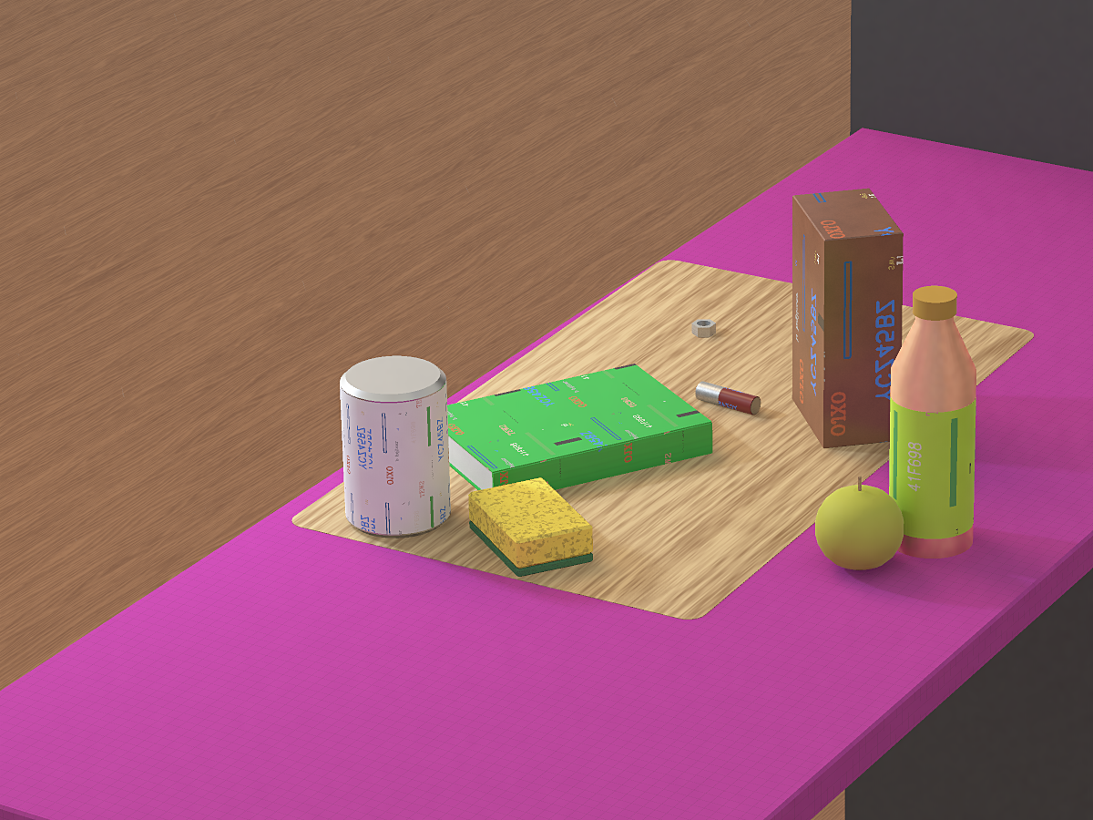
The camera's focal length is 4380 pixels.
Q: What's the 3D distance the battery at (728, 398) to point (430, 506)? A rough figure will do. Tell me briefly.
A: My estimate is 1 ft.
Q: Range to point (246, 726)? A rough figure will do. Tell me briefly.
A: 9 ft or so.
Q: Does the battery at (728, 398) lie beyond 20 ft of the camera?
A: no
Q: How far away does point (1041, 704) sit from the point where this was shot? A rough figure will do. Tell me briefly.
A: Its depth is about 13 ft.
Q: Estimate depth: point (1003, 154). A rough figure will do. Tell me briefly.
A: Roughly 12 ft from the viewpoint.
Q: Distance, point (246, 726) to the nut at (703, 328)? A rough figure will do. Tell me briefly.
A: 2 ft
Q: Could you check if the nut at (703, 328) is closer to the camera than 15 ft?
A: yes
